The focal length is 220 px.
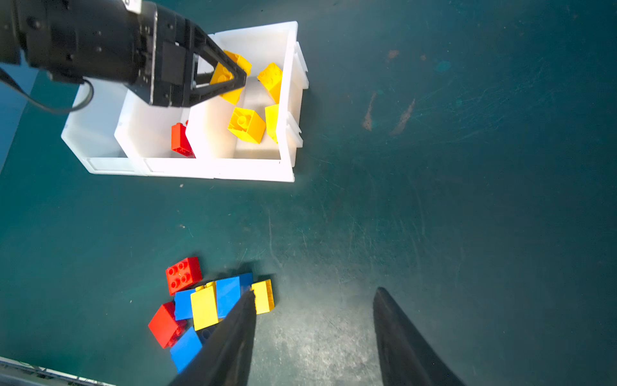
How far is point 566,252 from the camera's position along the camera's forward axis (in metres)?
0.22

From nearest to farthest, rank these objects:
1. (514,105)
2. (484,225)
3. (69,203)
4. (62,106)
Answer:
1. (484,225)
2. (514,105)
3. (69,203)
4. (62,106)

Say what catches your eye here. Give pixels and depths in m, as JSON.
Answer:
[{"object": "yellow lego", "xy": [222, 78], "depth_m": 0.236}]

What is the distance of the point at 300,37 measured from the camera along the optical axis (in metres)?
0.36

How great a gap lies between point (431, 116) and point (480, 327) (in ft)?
0.75

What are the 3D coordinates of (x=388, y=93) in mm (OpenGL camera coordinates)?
(112, 114, -304)

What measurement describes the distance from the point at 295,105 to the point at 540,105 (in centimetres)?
29.9

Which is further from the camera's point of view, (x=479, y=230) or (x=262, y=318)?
(x=262, y=318)

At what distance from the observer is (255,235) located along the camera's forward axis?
0.982ft

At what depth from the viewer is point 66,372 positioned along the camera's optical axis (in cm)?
31.6

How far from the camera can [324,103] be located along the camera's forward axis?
324mm

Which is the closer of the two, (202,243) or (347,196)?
(347,196)

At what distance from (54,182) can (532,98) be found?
0.79 m

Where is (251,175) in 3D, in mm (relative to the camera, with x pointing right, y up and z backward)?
(-76, 5, -286)

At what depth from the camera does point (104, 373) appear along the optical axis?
11.87 inches

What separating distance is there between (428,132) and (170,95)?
0.29m

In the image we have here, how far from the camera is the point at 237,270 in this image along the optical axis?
0.29 m

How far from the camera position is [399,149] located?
0.28 metres
